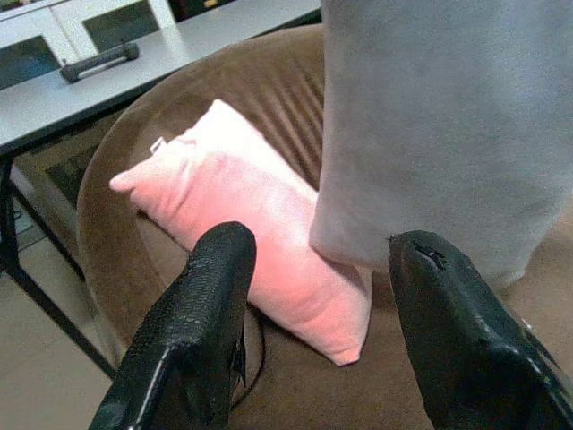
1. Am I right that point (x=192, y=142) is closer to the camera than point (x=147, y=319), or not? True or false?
False.
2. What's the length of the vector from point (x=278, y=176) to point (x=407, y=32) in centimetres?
Roughly 31.9 centimeters.
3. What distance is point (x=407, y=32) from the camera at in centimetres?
Roughly 25.0 centimeters.
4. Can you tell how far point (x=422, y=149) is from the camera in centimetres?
Roughly 30.0 centimeters.
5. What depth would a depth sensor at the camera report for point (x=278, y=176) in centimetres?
Roughly 54.7 centimeters.
